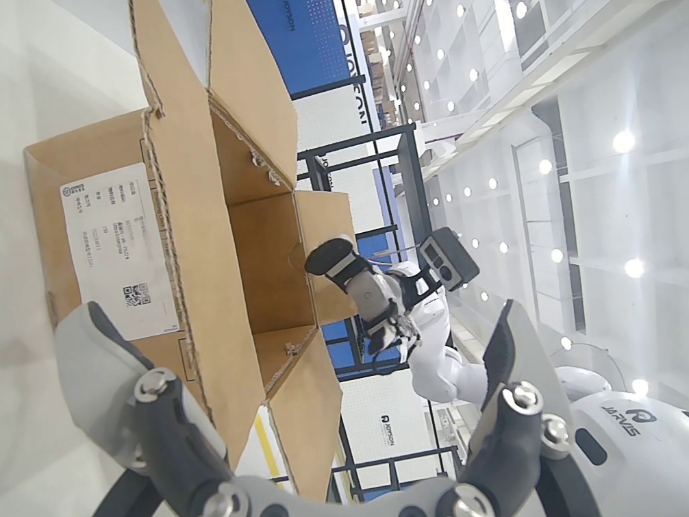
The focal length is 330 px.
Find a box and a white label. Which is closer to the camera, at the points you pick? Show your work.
Box: at (168, 212), depth ≈ 11.9 cm
White label: at (114, 235), depth ≈ 24.2 cm
Comparison: 11.9 < 24.2
Closer: box
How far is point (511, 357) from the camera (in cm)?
9.3
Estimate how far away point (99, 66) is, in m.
0.348
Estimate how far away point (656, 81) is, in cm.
335.1
